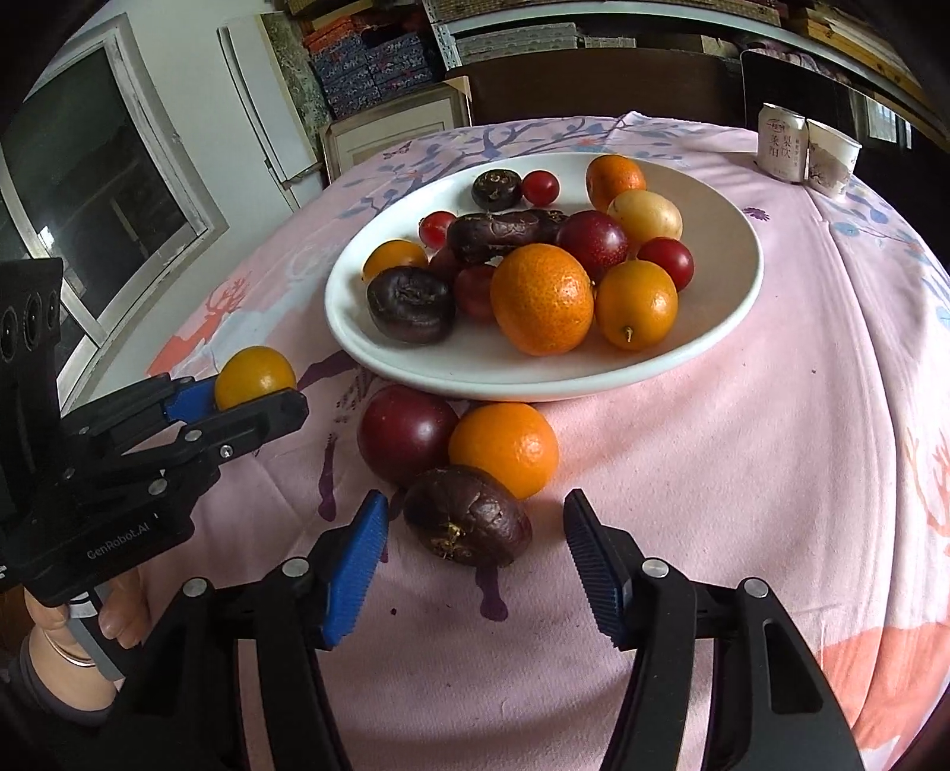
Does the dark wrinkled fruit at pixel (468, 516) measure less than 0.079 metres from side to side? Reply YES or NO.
YES
